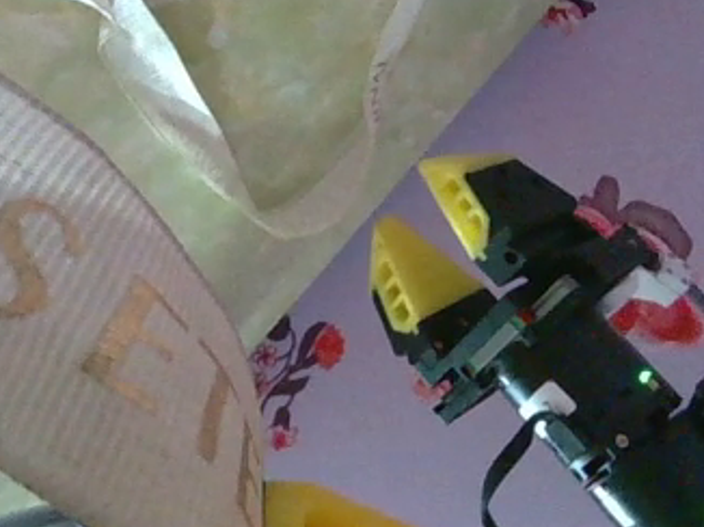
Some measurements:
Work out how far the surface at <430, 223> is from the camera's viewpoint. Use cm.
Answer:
60.3 centimeters
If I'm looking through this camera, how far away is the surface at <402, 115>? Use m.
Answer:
0.487 meters
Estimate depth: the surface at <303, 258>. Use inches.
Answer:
20.8 inches
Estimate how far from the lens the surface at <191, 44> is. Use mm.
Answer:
301 millimeters
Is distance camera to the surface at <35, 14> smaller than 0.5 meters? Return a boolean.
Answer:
True
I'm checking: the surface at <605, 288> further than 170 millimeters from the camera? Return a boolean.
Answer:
True
